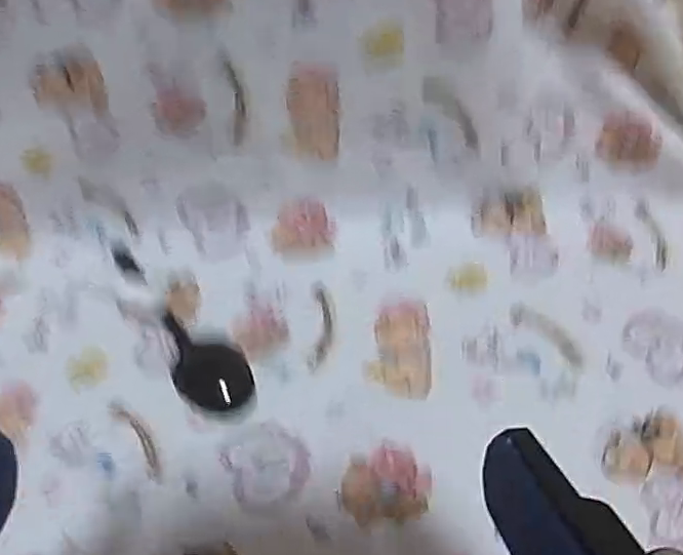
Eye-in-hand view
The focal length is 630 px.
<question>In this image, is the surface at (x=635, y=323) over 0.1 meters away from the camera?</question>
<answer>yep</answer>
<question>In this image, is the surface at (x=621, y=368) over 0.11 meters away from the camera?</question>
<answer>yep</answer>
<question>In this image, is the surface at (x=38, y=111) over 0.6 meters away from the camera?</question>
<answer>nope</answer>
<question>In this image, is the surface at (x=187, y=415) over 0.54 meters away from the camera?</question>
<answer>nope</answer>
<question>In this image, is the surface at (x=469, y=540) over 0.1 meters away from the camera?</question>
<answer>yep</answer>
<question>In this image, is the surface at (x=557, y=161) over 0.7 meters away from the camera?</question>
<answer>nope</answer>
